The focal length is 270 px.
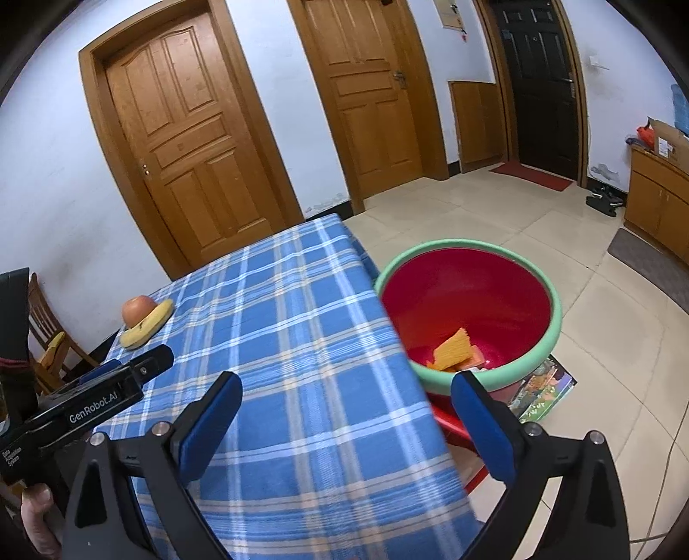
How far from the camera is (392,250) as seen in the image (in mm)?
1406

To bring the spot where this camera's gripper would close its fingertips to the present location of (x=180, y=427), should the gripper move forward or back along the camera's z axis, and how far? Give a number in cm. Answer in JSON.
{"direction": "back", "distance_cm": 6.2}

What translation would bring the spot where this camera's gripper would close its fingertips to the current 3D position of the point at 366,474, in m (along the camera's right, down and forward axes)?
(0.014, 0.092, 0.033)

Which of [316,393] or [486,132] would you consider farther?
[486,132]

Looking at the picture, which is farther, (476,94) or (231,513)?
(476,94)

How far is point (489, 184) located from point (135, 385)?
2.35 metres

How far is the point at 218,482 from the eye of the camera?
6.89 inches

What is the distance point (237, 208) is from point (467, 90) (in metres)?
2.20

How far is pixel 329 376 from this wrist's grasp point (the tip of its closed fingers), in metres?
0.12

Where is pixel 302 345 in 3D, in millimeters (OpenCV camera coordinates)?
(-45, 49, 277)

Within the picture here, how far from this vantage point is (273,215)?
1.80 meters

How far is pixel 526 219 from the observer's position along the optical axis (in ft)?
4.28

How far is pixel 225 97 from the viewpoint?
1.20 meters

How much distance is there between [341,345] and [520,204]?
6.081ft

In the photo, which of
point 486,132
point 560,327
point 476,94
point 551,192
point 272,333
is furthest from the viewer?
point 486,132

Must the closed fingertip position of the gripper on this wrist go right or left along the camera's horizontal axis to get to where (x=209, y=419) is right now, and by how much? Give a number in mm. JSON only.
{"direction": "left", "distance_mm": 50}

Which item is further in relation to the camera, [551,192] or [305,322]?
[551,192]

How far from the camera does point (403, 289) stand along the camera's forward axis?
0.40m

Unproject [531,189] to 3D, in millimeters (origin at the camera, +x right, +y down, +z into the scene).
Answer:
(1495, -880, 1597)

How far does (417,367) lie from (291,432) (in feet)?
0.44

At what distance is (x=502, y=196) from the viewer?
5.265 feet

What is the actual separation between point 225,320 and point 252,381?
0.429 feet

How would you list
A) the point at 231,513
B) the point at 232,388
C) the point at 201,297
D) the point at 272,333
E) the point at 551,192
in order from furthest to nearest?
the point at 551,192 > the point at 201,297 > the point at 272,333 > the point at 231,513 > the point at 232,388

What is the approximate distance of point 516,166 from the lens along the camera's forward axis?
79.88 inches

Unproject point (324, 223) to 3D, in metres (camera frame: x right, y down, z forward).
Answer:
(-0.038, -0.145, 0.488)

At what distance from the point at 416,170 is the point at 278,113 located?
4.466 ft

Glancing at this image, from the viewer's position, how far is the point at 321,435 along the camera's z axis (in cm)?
19.6
